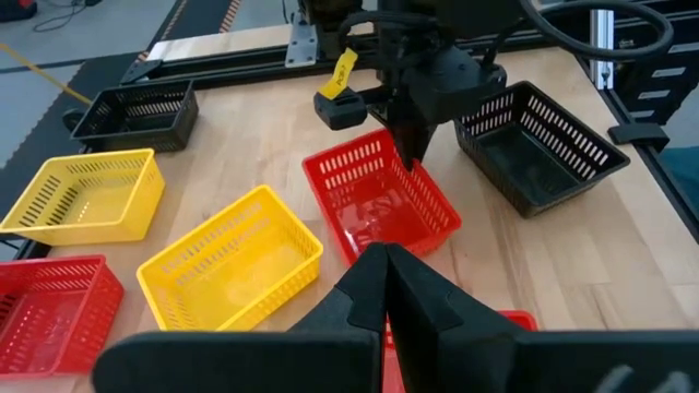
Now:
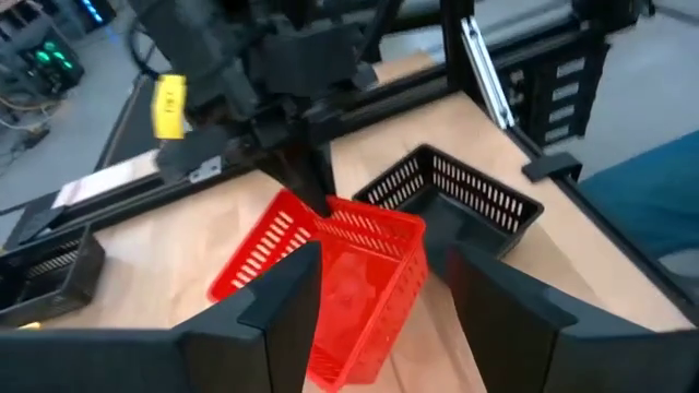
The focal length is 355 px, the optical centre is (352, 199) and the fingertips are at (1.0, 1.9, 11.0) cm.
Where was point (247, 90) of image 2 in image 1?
out of view
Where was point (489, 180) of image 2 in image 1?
[583, 128]
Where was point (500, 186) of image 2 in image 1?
[593, 134]
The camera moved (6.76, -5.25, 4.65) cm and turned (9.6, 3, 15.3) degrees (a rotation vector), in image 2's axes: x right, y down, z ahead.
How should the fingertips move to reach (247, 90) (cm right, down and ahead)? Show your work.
Same point in image 1: out of view, so can't triangulate
Depth ~ 22.2 cm
Right of the camera = (x - centre x) * depth / focal length = (247 - 352) * 22.2 / 355 = -6.6 cm
Down from the camera = (y - centre y) * depth / focal length = (90 - 199) * 22.2 / 355 = -6.8 cm
Offset = (right, down, depth) - fingertips = (-6.6, -6.8, 22.2) - (1.0, 1.9, 11.0) = (-7.6, -8.7, 11.2) cm
Would closing now pinch that exact spot? no
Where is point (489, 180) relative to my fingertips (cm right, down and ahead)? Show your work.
Same point in image 1: (583, 128)
Lens distortion: small
Without the rotation = (583, 128) rotated by (-9.6, -3, -15.3) degrees = (534, 137)
Disparity in x = 534 - 489 = 45 px
Pixels from centre = 534 - 352 = 182 px
Depth = (focal length * move right - pixels from centre * move ahead) / disparity = (355 * 6.76 - 182 * 4.65) / 45 = (2399.8 - 846.3) / 45 = 1553.5 / 45 = 34.5 cm
Right of the camera = (x - centre x) * depth / focal length = (489 - 352) * 34.5 / 355 = 13.3 cm
Down from the camera = (y - centre y) * depth / focal length = (180 - 199) * 34.5 / 355 = -1.8 cm
Offset = (right, down, depth) - fingertips = (13.3, -1.8, 34.5) - (1.0, 1.9, 11.0) = (12.3, -3.7, 23.5) cm
Would closing now pinch that exact spot? no
